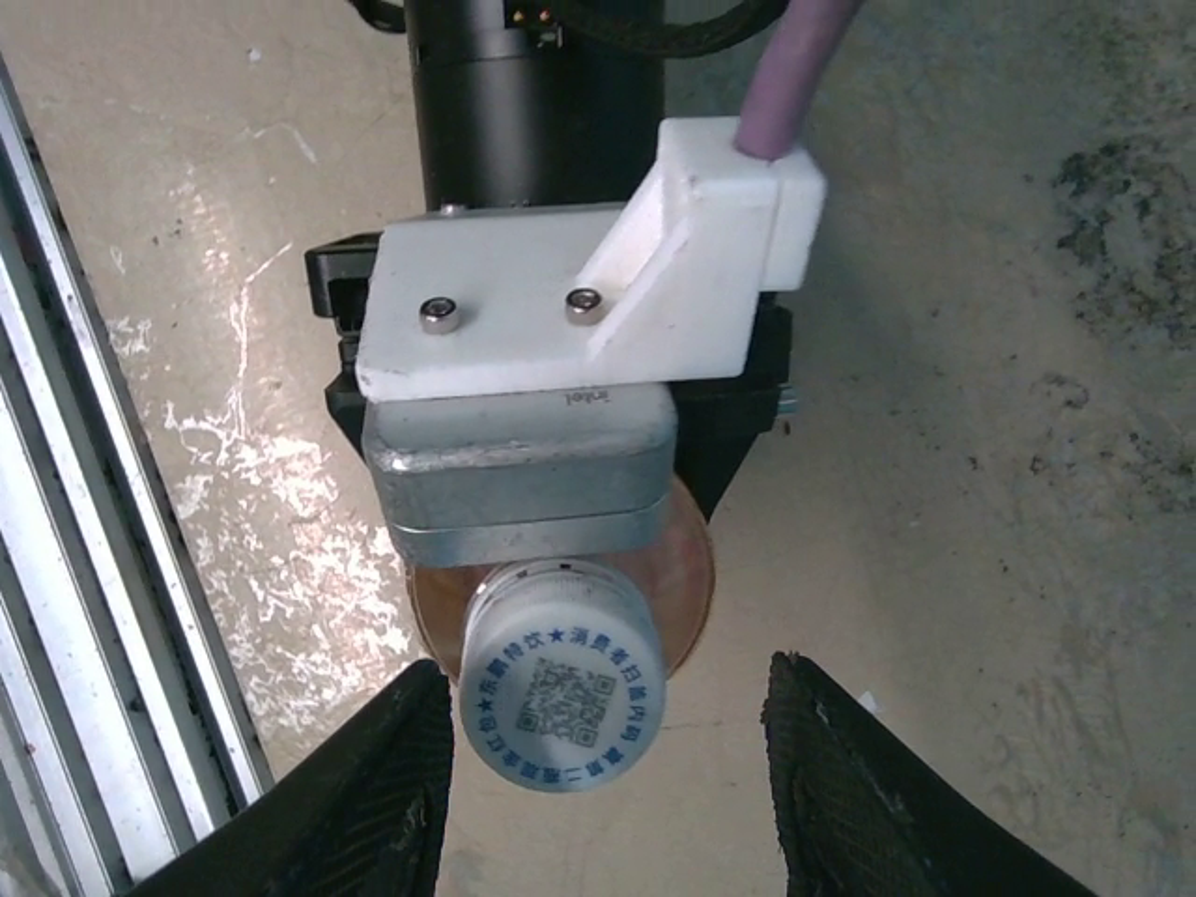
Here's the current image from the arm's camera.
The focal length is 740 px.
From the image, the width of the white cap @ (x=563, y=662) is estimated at 28 mm.
